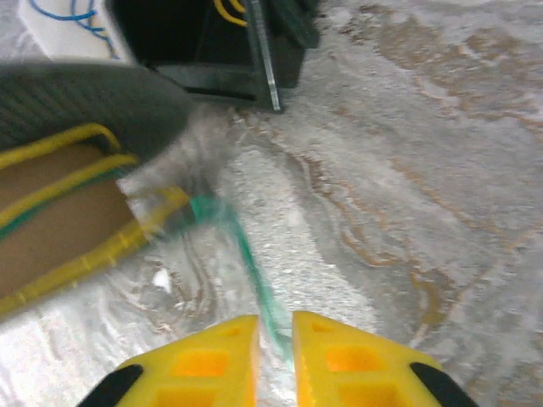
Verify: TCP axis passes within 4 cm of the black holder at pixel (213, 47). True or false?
false
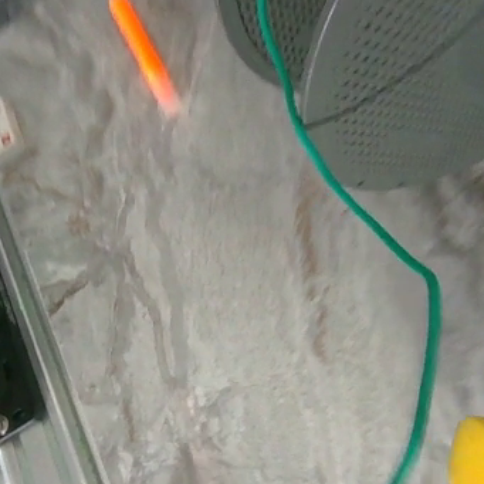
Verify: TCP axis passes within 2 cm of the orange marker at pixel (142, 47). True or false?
false
